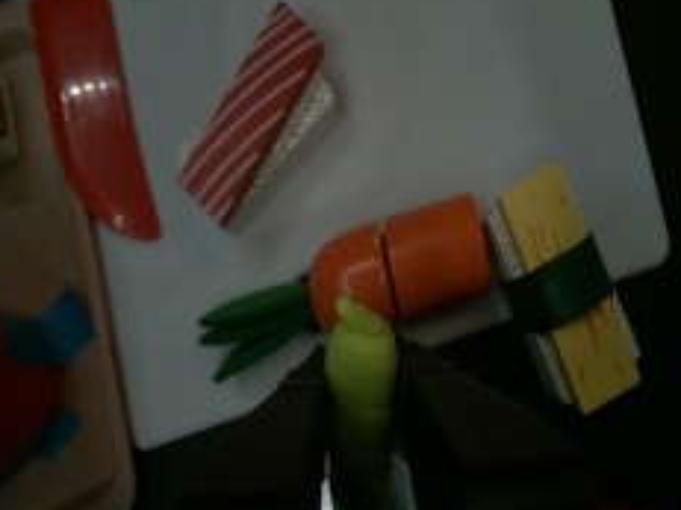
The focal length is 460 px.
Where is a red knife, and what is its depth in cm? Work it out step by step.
Location: (78, 39)
Opposite edges: (44, 86), (122, 69)
Size in pixels = sqrt((122 - 44)^2 + (86 - 69)^2) = 80 px
Real size ≈ 4.2 cm
Distance = focal length * real size / size in pixels = 460 * 4.2 / 80 = 24.1 cm
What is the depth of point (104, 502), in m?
0.235
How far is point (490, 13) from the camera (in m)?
0.232
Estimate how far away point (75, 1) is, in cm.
24.6
